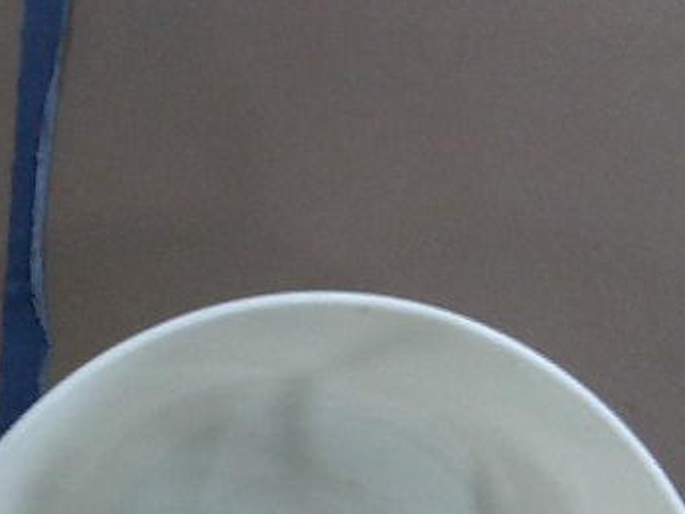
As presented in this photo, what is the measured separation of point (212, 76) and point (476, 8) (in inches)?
2.20

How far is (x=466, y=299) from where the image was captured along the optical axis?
0.611 ft

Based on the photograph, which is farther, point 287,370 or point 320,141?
point 320,141

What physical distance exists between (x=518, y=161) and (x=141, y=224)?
0.253 ft

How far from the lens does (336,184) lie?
7.35 inches

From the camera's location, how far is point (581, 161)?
19.3 centimetres

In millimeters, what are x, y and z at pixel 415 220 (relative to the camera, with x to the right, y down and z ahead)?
(14, -7, 187)

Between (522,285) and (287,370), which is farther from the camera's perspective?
(522,285)

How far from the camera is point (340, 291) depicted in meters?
0.184

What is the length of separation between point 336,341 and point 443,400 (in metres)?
0.023

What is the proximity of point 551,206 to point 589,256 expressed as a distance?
1.2 cm

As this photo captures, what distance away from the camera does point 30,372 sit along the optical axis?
0.174 meters

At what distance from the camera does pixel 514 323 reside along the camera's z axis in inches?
7.35

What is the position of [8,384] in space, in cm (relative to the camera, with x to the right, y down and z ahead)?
(-6.5, 2.5, 17.3)

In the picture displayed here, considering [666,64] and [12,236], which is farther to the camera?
[666,64]

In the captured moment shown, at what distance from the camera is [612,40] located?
19.8cm

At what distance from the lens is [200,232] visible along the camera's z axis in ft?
0.598

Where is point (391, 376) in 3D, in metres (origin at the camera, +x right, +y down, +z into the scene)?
(0.009, 0.022, 0.169)

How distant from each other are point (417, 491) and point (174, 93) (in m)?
0.092

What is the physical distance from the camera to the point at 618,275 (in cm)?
19.0
